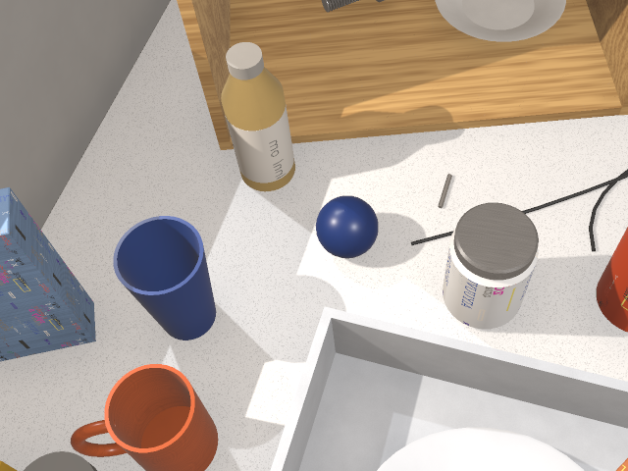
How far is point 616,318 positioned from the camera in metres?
0.64

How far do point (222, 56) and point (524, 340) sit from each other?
15.74 inches

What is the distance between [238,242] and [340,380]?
16.8 centimetres

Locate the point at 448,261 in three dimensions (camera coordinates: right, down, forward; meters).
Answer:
(0.109, 0.021, 0.622)

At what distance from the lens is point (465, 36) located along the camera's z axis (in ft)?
2.71

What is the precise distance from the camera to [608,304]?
2.107 feet

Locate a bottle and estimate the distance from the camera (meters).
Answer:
(257, 120), 0.664 meters

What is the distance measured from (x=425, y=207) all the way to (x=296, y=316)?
164 millimetres

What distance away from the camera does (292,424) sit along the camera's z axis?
55.9 cm

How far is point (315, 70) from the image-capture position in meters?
0.82

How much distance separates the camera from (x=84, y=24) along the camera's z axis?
0.78 meters

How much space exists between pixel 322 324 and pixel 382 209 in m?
0.18

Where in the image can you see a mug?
[153,422]

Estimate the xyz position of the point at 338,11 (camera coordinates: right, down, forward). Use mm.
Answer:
(27, -251, 860)

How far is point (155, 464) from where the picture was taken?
567 mm

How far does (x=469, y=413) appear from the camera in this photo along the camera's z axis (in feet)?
2.05
